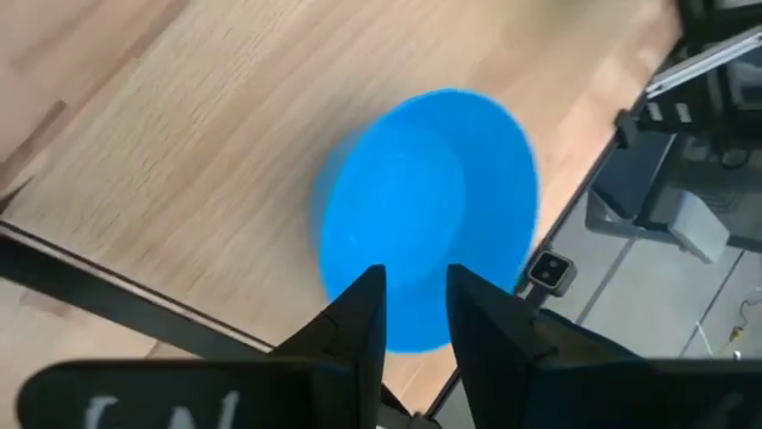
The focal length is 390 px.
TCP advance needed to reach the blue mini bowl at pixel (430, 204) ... 10.4cm
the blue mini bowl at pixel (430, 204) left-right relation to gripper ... right
